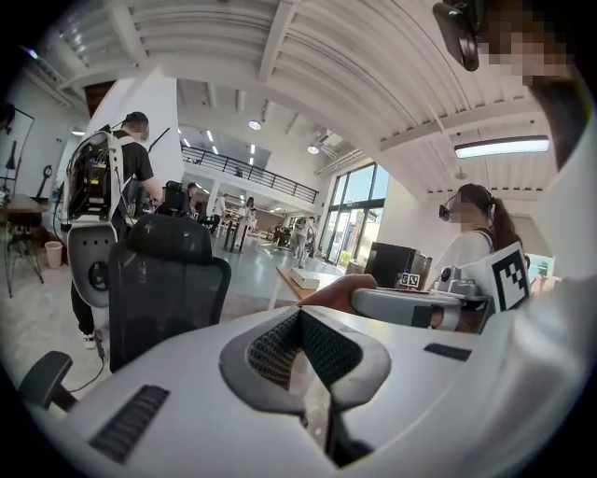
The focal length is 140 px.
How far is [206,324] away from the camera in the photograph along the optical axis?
451mm

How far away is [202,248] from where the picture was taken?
1.577 feet

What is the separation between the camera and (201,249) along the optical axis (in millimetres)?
478
